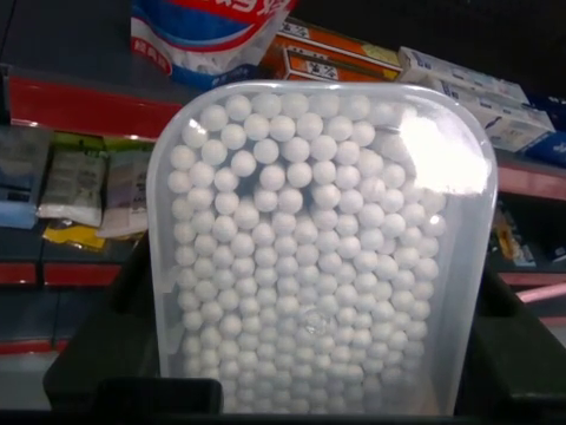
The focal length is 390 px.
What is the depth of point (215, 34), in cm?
34.2
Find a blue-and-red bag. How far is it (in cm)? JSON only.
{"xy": [208, 28], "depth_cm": 33.7}
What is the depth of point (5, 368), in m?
0.975
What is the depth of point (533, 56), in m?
0.783
